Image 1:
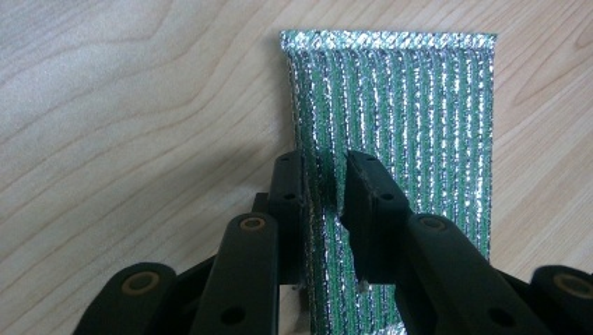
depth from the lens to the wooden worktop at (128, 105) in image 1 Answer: 0.105 m
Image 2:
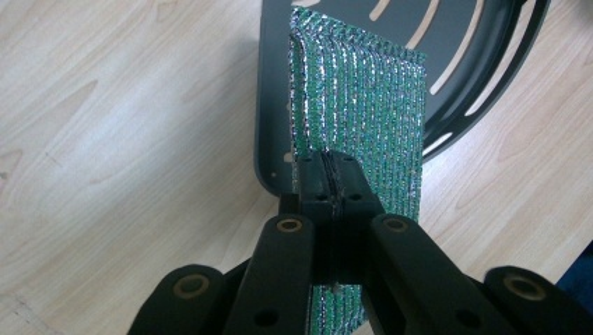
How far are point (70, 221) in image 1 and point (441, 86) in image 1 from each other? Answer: 0.140 m
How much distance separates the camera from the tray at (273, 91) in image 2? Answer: 0.239 m
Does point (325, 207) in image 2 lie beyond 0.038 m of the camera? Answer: yes
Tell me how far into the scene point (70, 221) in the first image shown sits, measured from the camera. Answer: 0.104 m
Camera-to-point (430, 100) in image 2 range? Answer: 0.258 m
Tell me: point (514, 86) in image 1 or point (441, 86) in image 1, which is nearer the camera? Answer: point (441, 86) in image 1
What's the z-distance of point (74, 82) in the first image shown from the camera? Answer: 0.100 m
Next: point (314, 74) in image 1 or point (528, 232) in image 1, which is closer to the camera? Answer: point (314, 74) in image 1
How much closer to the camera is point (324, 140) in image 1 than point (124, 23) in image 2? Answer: 0.125 m
